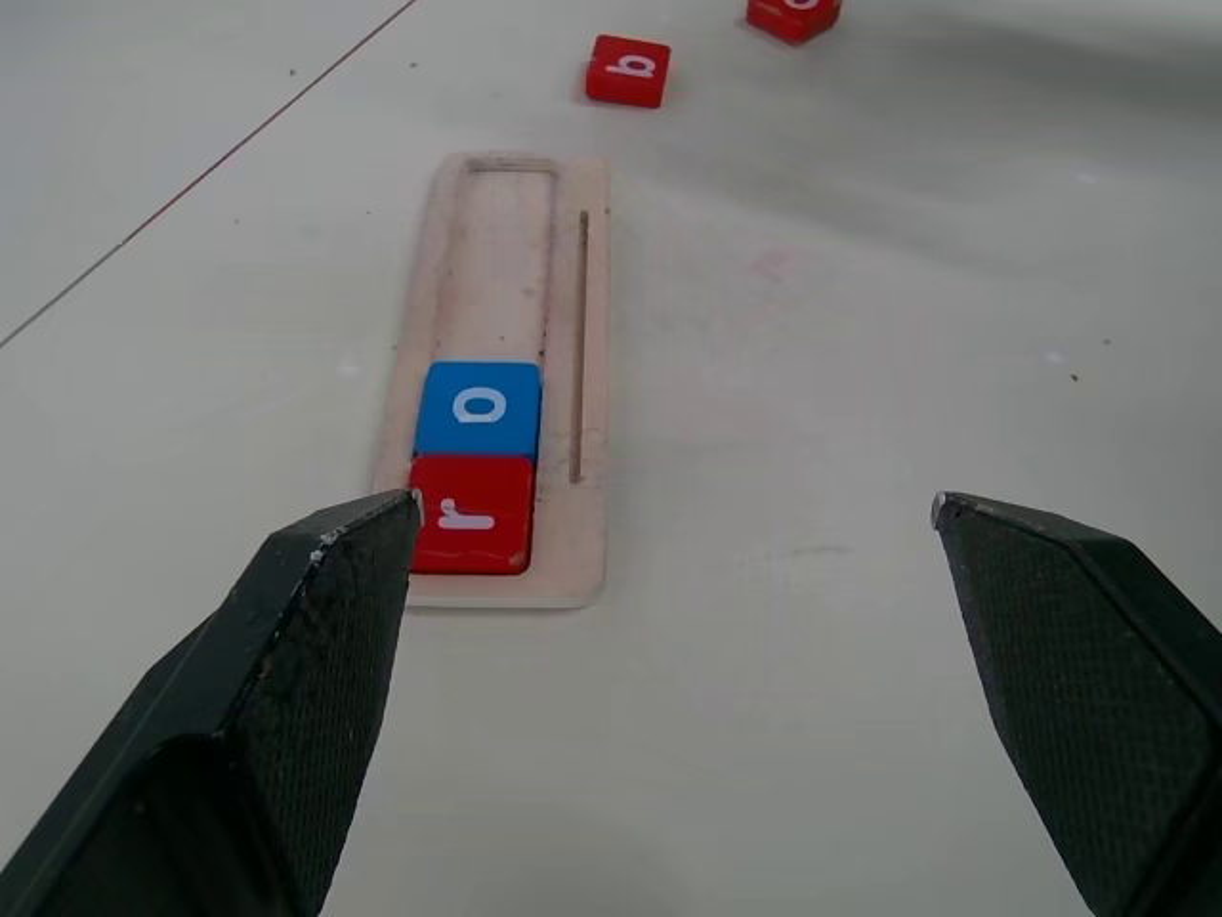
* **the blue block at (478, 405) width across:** 3 cm.
